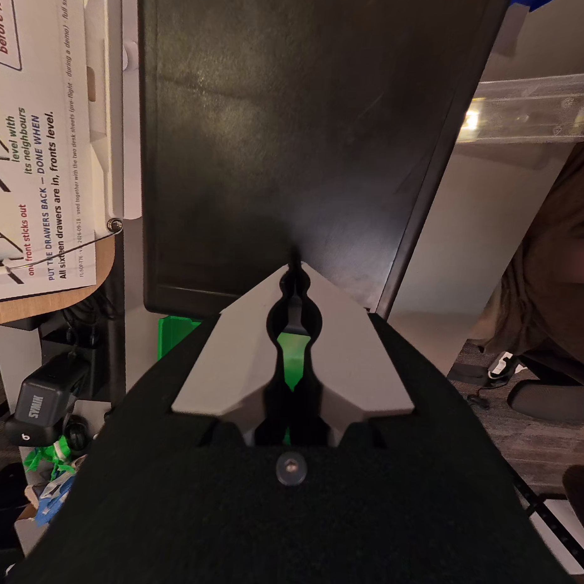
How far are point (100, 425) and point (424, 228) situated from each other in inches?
25.18

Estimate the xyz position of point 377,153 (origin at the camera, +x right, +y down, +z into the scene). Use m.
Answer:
(0.045, -0.073, 0.132)

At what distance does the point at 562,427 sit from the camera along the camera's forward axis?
5.271 ft

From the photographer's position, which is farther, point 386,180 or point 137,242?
point 137,242

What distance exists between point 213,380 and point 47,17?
0.24 meters

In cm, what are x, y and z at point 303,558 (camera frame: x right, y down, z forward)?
(0.2, 4.1, 3.9)

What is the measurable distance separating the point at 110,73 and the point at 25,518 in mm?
792

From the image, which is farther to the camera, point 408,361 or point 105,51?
point 105,51

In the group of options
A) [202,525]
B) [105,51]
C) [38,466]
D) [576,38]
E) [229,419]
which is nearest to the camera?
[202,525]

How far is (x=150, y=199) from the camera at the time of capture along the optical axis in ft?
0.44

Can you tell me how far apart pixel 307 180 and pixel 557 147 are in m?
0.44

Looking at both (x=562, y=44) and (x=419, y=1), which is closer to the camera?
(x=419, y=1)

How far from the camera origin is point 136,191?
31.6 cm

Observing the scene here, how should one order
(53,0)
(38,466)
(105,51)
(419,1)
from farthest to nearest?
(38,466), (105,51), (53,0), (419,1)

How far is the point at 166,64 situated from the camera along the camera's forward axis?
0.371 ft

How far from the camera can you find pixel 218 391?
6.9 centimetres

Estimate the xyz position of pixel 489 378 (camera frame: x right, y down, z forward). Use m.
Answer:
(1.078, 0.470, 1.367)

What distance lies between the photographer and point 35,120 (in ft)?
0.53

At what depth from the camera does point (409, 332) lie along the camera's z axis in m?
0.44

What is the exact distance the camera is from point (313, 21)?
0.363 feet

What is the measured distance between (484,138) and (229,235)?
383 millimetres

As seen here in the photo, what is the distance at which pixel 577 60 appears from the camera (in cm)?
30.5

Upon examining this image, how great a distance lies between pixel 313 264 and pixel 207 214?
6.6cm
